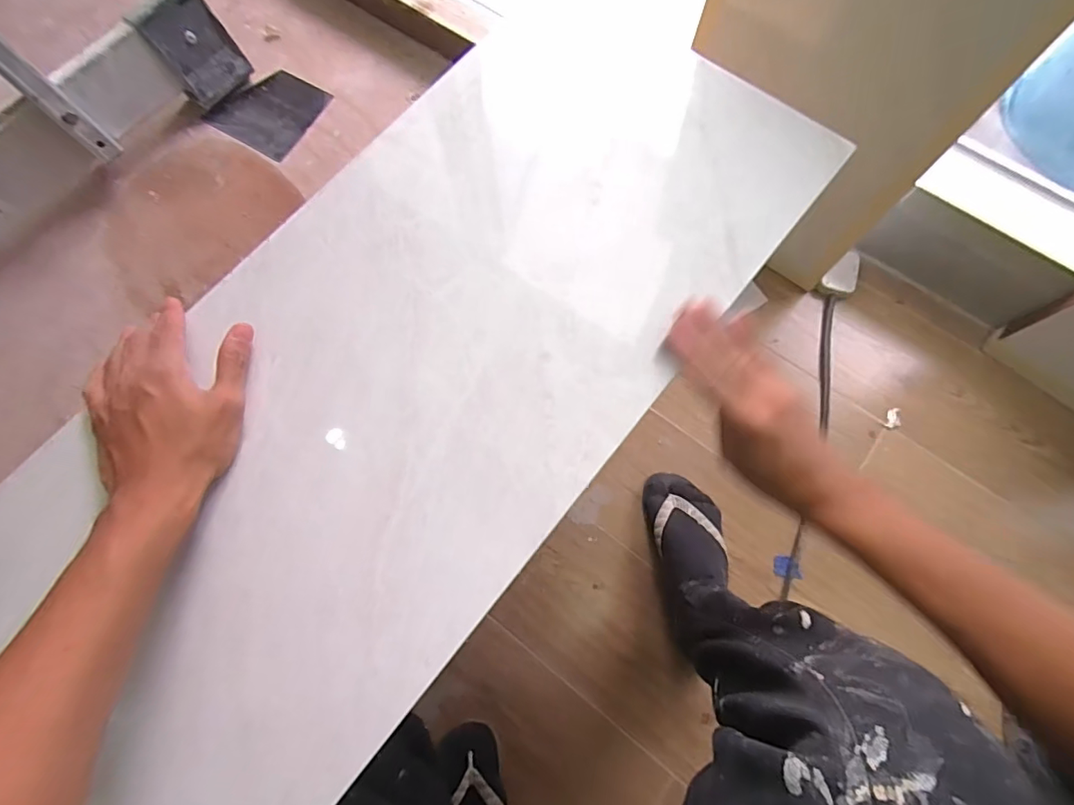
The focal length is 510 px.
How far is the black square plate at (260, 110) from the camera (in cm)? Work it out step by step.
Edges: (217, 104), (293, 148)
Real span: about 9.5 cm
Apparent span = sqrt((293 - 217)^2 + (148 - 104)^2) = 88 px
Distance from the camera = focal length * real span / apparent span = 510 * 9.5 / 88 = 55.1 cm
